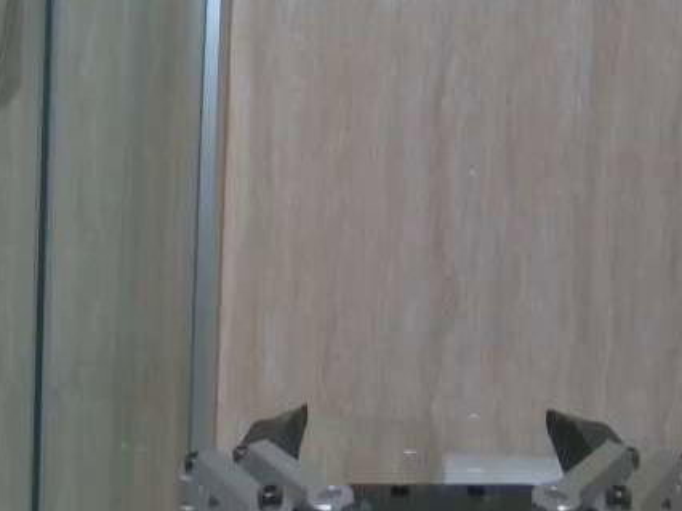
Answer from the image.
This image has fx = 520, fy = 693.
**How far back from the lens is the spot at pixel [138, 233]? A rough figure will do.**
Approx. 80 centimeters.

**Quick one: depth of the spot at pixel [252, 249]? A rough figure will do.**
Approx. 88 centimeters.

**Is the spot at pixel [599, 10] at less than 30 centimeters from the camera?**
No.

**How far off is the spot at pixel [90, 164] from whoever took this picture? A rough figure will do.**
Approx. 85 centimeters.

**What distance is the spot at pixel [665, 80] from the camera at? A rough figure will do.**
Approx. 78 centimeters.

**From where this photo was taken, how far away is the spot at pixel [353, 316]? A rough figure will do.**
Approx. 85 centimeters.

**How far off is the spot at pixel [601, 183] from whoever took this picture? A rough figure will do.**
Approx. 80 centimeters.

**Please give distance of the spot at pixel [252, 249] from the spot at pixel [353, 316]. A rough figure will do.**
Approx. 18 centimeters.

